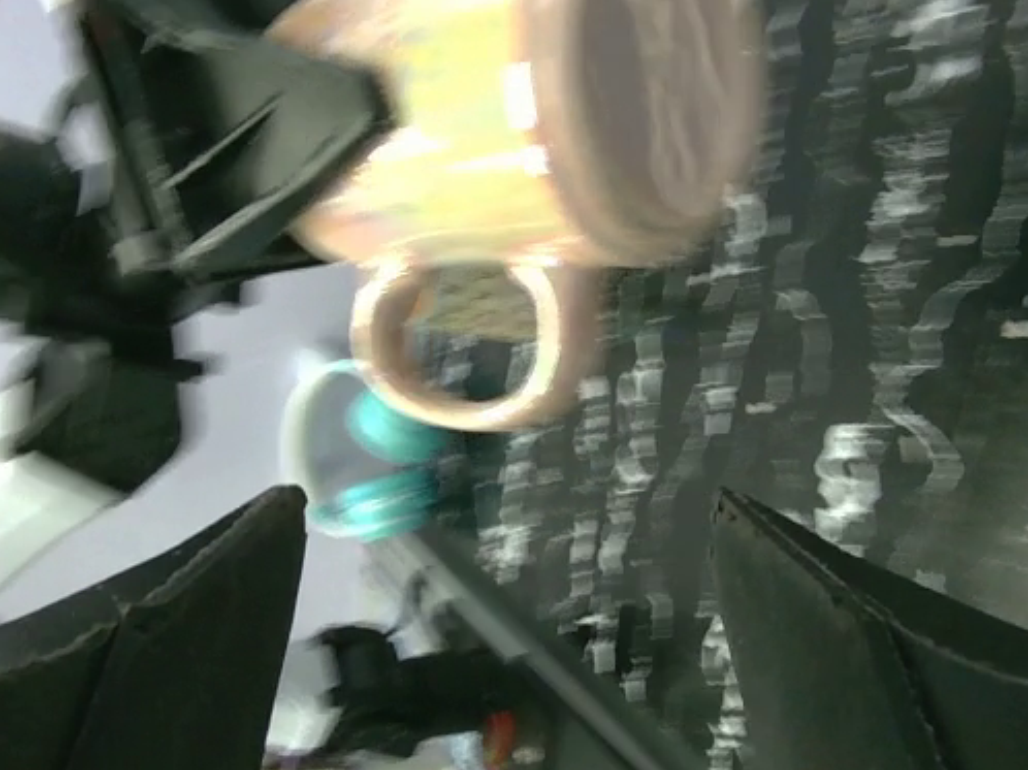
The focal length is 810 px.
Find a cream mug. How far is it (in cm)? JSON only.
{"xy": [566, 46], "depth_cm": 15.6}
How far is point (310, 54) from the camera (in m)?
0.188
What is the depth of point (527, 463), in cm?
62.3
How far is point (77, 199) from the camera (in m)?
0.292
